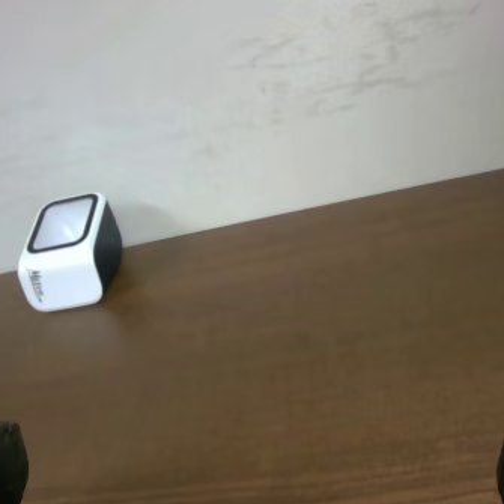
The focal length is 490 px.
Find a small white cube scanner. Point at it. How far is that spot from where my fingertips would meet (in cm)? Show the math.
Where the fingertips would meet: pixel (259, 448), depth ≈ 9.5 cm
Small white cube scanner: pixel (69, 262), depth ≈ 51.1 cm
Forward = object depth − fingertip depth = 51.1 − 9.5 = 41.6 cm
Right of the fingertips ≈ -19.9 cm
Down from the fingertips ≈ -4.2 cm
Distance = √(forward² + right² + down²) = √(41.6² + (-19.9)² + (-4.2)²) = 46.3 cm
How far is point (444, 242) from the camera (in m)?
0.472
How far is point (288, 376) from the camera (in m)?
0.363
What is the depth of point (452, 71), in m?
0.541
